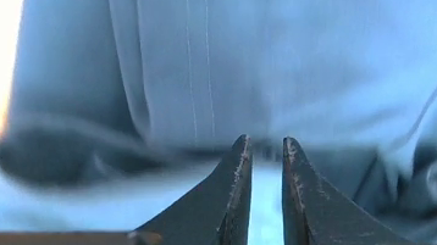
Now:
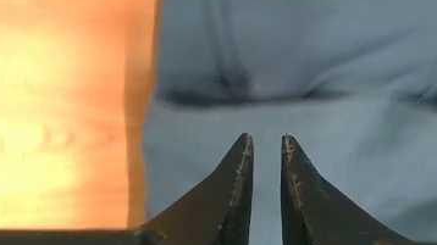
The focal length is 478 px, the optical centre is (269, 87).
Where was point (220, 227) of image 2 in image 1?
on the gripper
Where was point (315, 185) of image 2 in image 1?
on the gripper
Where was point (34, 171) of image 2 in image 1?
out of view
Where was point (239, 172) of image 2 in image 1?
on the gripper
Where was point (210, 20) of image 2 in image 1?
out of view
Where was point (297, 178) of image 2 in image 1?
on the gripper
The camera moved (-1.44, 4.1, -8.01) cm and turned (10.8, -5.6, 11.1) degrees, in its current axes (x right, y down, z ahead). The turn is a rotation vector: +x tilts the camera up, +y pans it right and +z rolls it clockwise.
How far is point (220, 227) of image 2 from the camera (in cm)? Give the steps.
In image 1: it moves with the camera, so can't triangulate
Depth by eye ≈ 8.1 cm
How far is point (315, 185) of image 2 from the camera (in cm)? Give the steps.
In image 1: it moves with the camera, so can't triangulate
Depth by eye ≈ 10.4 cm
